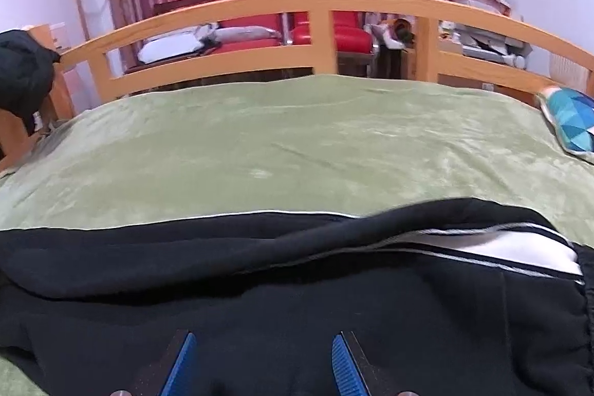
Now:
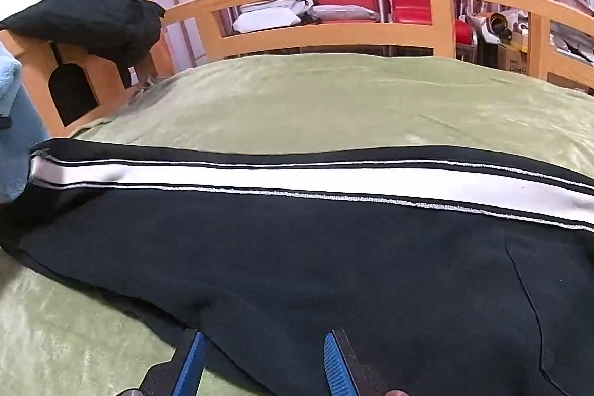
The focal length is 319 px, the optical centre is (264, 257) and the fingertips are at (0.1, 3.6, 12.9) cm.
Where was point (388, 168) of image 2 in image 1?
[199, 219]
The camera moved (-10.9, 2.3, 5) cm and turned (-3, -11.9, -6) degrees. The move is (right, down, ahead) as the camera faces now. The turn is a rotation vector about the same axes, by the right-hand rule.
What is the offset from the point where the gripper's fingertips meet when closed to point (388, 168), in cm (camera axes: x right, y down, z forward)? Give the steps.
Same point in image 1: (199, 219)
Lens distortion: too large to triangulate
Depth by eye ≈ 27.0 cm
Right of the camera ≈ 11.4 cm
Down from the camera ≈ -8.2 cm
From the fingertips = (right, down, depth) - fingertips = (11.4, -8.2, 27.0) - (0.1, 3.6, 12.9) = (11.3, -11.8, 14.1) cm
Would closing now pinch that exact spot? no
